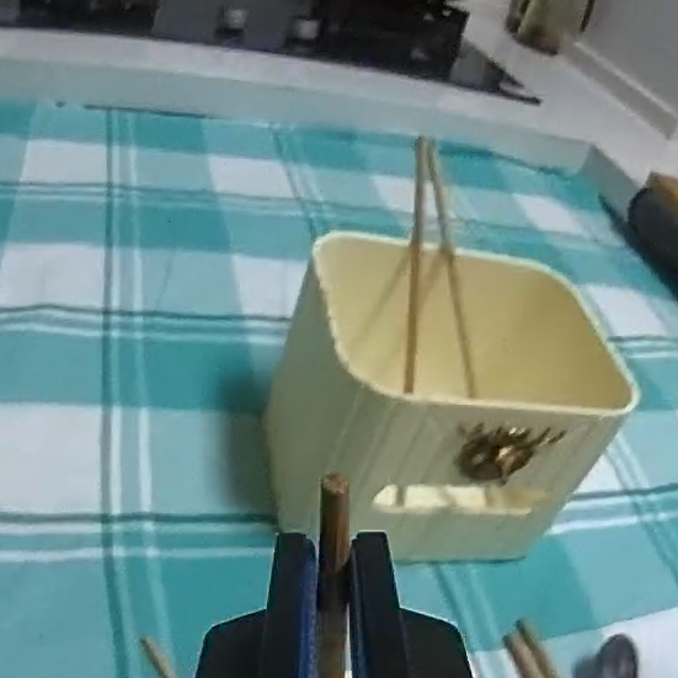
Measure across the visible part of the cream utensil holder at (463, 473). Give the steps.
Physical span ≈ 18.1 cm
Edge pixels: (409, 560), (492, 255)
Span in pixels = √((492 - 409)² + (560 - 255)²) = 316 px
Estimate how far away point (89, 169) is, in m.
0.64
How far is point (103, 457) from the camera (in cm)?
40.6
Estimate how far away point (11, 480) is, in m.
0.38
